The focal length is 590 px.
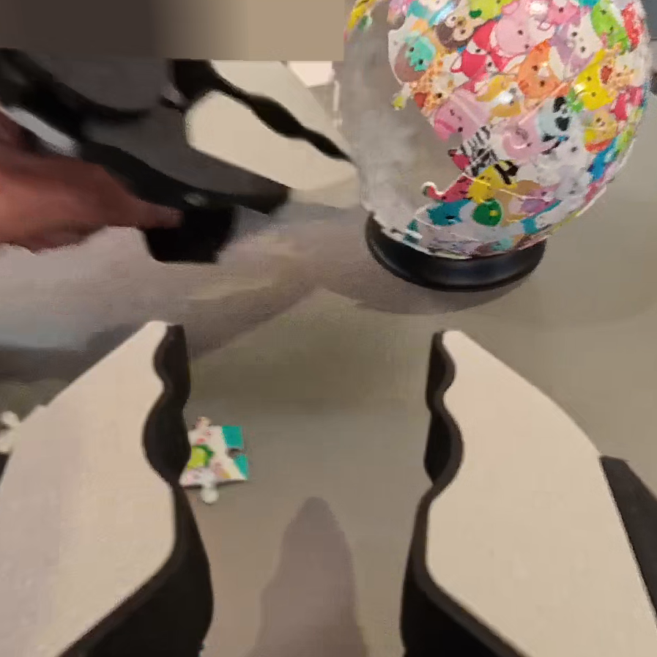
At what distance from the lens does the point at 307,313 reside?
10.96 inches

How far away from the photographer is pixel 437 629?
0.223ft

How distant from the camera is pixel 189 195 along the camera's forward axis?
185 millimetres

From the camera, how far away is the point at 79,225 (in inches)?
8.07

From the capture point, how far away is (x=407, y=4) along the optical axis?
0.714ft

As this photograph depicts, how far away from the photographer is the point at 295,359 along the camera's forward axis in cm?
25.9

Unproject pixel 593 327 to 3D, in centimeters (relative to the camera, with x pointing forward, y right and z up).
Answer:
(26.9, 11.8, -0.1)

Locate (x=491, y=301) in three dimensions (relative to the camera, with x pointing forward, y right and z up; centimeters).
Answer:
(28.1, 7.5, 1.1)

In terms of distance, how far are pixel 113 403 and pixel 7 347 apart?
0.664 feet

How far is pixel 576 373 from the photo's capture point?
9.85 inches

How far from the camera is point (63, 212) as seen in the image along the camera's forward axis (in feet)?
0.645

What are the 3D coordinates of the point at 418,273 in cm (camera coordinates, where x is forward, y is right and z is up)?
(28.6, 4.2, 2.4)

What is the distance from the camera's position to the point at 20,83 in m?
0.153
